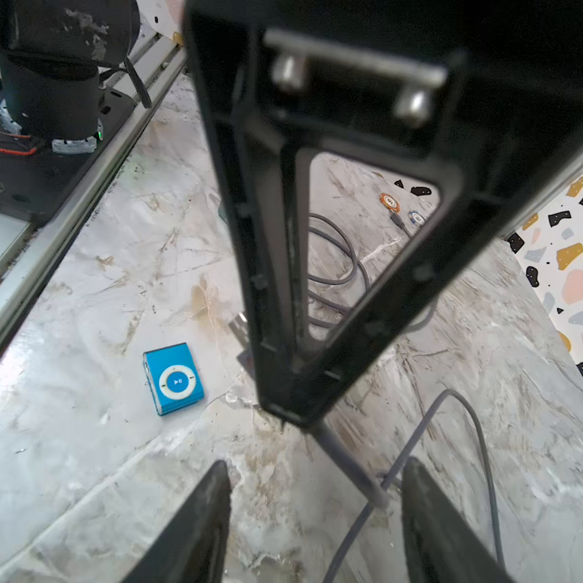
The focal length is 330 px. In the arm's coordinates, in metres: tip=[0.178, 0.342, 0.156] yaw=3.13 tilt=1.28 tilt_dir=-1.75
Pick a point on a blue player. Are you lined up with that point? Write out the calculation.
Blue player: pixel (174, 378)
Going straight down, the gripper lands at: (200, 550)
Gap right in the image ~ -0.041 m
Gap up in the image ~ 0.082 m
Image right, in the arm's axes = (cos(yaw), sin(yaw)) = (cos(3.13), sin(3.13)) = (-1.000, 0.012)
Image up, in the arm's axes = (-sin(yaw), cos(yaw)) = (-0.012, -1.000)
Move = gap right * image right + gap up * image up = -0.041 * (-1.000, 0.012) + 0.082 * (-0.012, -1.000) = (0.040, -0.082) m
Target = tip + move = (0.178, 0.342) + (0.040, -0.082) = (0.218, 0.260) m
Length of the move = sqrt(0.040**2 + (-0.082)**2) = 0.091 m
Lined up (within 0.02 m)? 0.091 >= 0.02, so no
